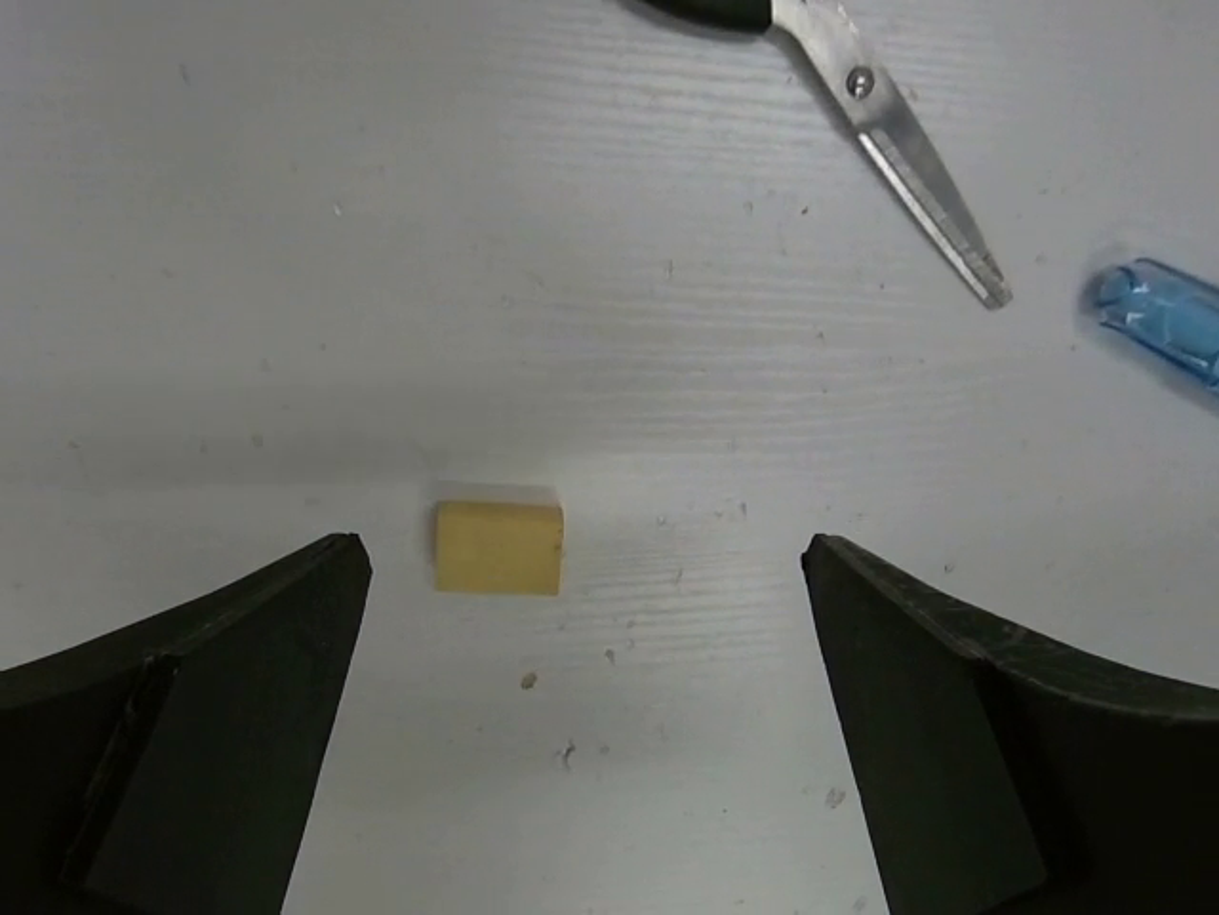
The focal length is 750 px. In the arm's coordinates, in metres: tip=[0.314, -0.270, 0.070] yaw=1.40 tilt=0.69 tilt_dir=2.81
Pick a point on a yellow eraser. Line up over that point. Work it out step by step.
Yellow eraser: pixel (498, 548)
Going straight down, the gripper lands at: (567, 486)
Gap right in the picture ≈ -0.019 m
Gap up in the picture ≈ -0.014 m
Picture right, in the arm's axes = (cos(yaw), sin(yaw)) = (cos(1.40), sin(1.40)) = (0.170, 0.985)
Picture up, in the arm's axes = (-sin(yaw), cos(yaw)) = (-0.985, 0.170)
Move = gap right × picture right + gap up × picture up = -0.019 × (0.170, 0.985) + (-0.014) × (-0.985, 0.170) = (0.011, -0.021) m
Target = tip + move = (0.314, -0.270) + (0.011, -0.021) = (0.325, -0.291) m
Length of the move = √(0.011² + (-0.021)²) = 0.024 m
Lined up before moving (within 0.02 m)? 0.024 ≥ 0.02, so no
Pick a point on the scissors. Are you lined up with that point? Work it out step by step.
Scissors: pixel (890, 138)
Going straight down, the gripper lands at: (567, 486)
Gap right in the picture ≈ 0.083 m
Gap up in the picture ≈ 0.088 m
Picture right, in the arm's axes = (cos(yaw), sin(yaw)) = (cos(1.40), sin(1.40)) = (0.170, 0.985)
Picture up, in the arm's axes = (-sin(yaw), cos(yaw)) = (-0.985, 0.170)
Move = gap right × picture right + gap up × picture up = 0.083 × (0.170, 0.985) + 0.088 × (-0.985, 0.170) = (-0.073, 0.097) m
Target = tip + move = (0.314, -0.270) + (-0.073, 0.097) = (0.241, -0.173) m
Length of the move = √((-0.073)² + 0.097²) = 0.121 m
Lined up (within 0.02 m)? 0.121 ≥ 0.02, so no
